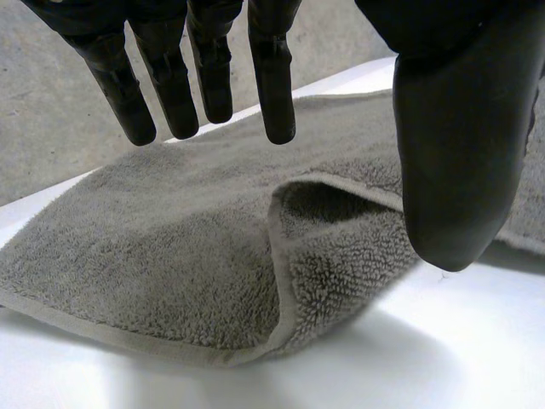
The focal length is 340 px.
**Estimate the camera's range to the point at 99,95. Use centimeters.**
Close to 56.9cm.

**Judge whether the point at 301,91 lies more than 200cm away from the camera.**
Nope

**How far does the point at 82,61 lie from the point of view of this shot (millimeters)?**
Estimated at 544mm.

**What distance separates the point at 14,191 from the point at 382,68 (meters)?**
Looks like 0.784m.

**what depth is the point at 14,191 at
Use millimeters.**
529mm from the camera.

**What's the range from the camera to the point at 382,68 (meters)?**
That's 0.790m.

